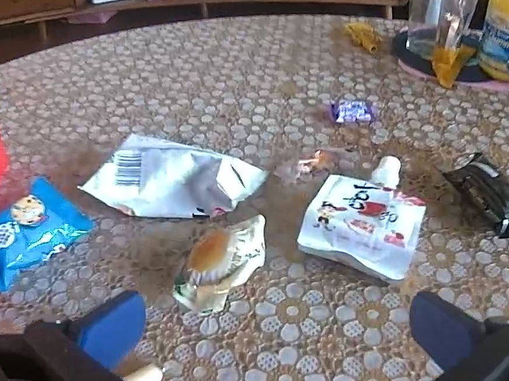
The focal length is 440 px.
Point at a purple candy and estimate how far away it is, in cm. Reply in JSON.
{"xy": [353, 111], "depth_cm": 38.9}
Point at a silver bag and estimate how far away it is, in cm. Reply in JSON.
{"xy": [173, 179], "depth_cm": 30.6}
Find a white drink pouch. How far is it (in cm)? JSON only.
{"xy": [363, 228], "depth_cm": 25.5}
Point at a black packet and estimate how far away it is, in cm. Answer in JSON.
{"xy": [489, 196], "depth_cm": 28.6}
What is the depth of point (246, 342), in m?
0.244
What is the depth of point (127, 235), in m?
0.305
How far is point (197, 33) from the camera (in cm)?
55.5
